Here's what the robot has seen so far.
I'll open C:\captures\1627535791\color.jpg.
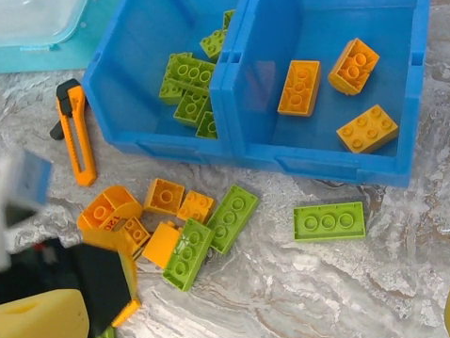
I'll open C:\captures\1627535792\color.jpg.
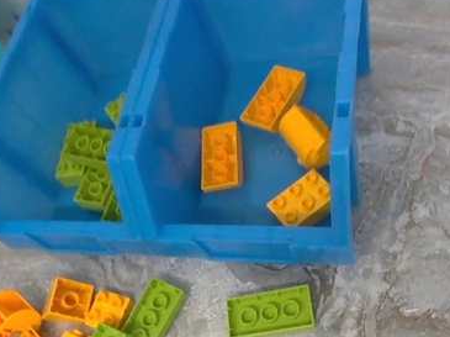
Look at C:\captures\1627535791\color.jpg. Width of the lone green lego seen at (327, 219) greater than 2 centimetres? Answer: yes
